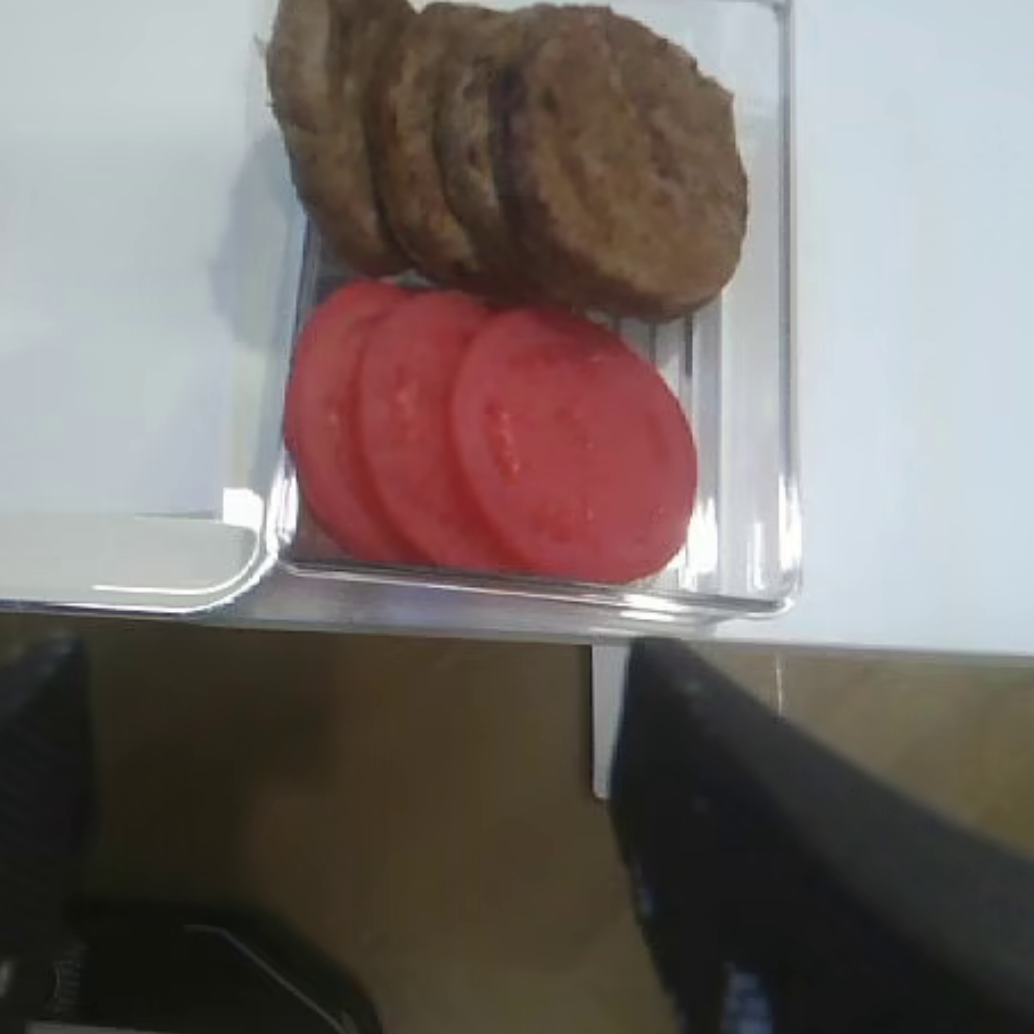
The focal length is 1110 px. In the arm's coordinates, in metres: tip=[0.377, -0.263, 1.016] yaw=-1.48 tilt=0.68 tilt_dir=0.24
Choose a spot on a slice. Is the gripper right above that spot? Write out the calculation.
Slice: pixel (572, 438)
Going straight down, the gripper lands at: (470, 817)
Error right in the picture ≈ 0.041 m
Error up in the picture ≈ 0.093 m
Picture right, in the arm's axes = (cos(yaw), sin(yaw)) = (cos(-1.48), sin(-1.48)) = (0.091, -0.996)
Picture up, in the arm's axes = (-sin(yaw), cos(yaw)) = (0.996, 0.091)
Move = error right · picture right + error up · picture up = 0.041 · (0.091, -0.996) + 0.093 · (0.996, 0.091) = (0.096, -0.032) m
Target = tip + move = (0.377, -0.263) + (0.096, -0.032) = (0.473, -0.295) m
Length of the move = √(0.096² + (-0.032)²) = 0.101 m
Lined up (within 0.02 m)? 0.101 ≥ 0.02, so no
